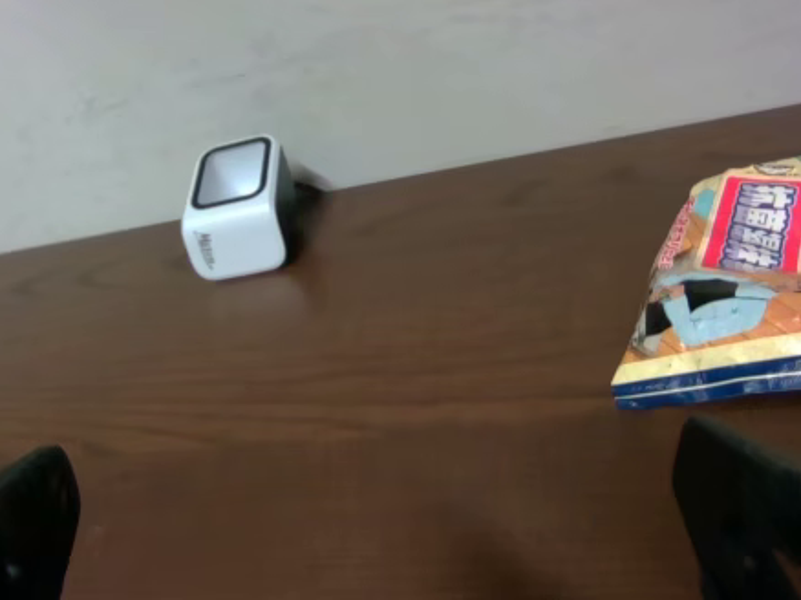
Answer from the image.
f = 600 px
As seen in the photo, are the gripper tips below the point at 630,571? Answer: No
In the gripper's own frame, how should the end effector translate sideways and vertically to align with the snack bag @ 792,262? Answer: Right by 226 mm; down by 54 mm
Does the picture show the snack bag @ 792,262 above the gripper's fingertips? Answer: Yes
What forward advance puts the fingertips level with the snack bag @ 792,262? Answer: 211 mm
